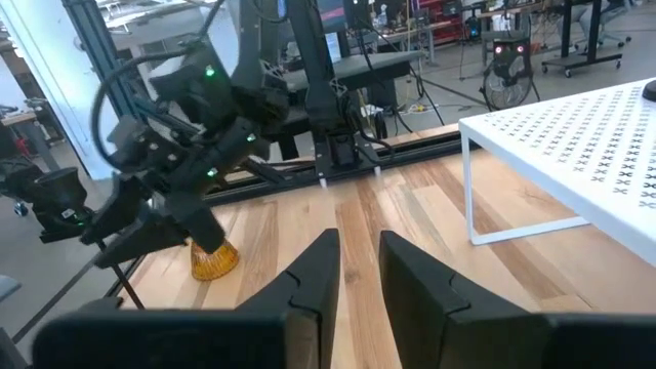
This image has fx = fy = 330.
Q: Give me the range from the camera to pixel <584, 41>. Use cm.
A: Depth: 358.8 centimetres.
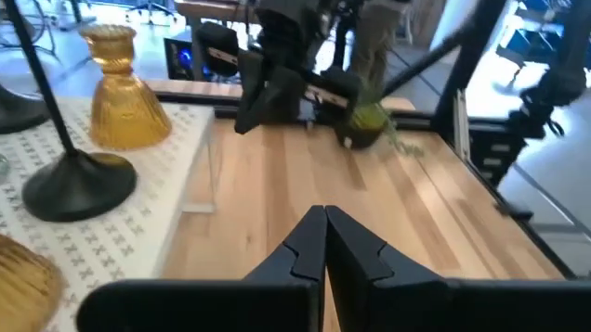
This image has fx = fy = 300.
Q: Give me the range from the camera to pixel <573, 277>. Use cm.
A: Depth: 40.3 centimetres.
